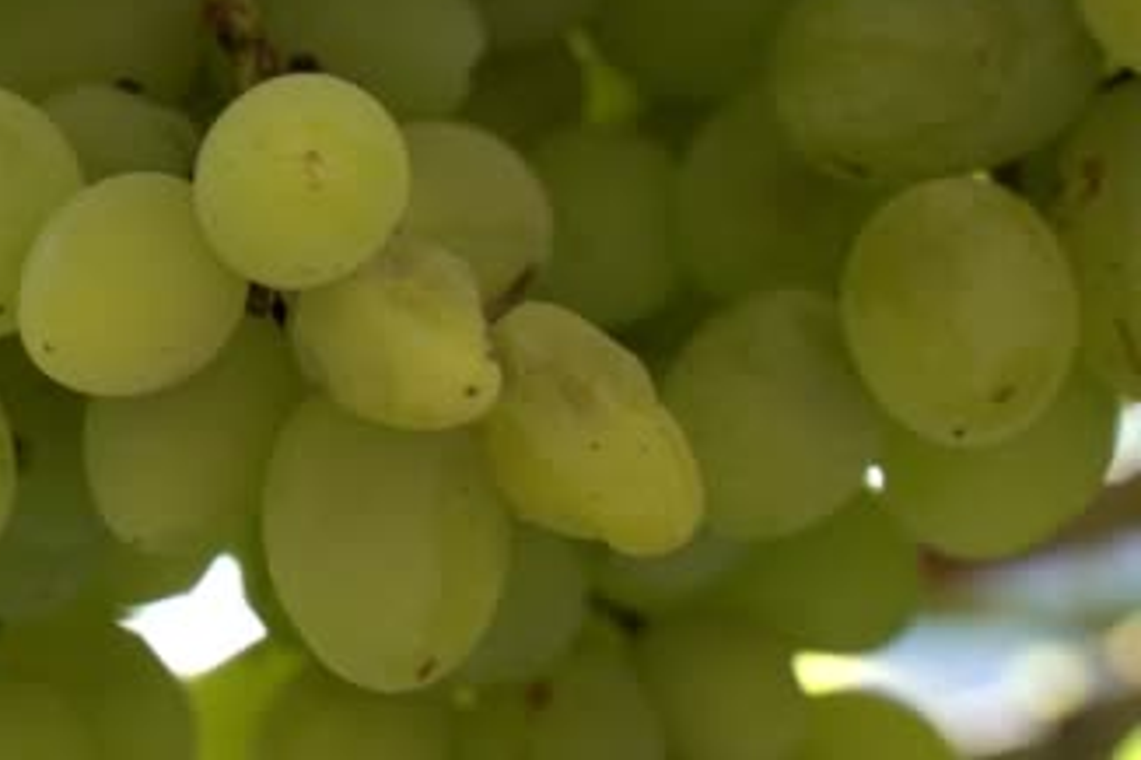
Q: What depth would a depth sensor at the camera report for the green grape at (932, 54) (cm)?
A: 28.1 cm
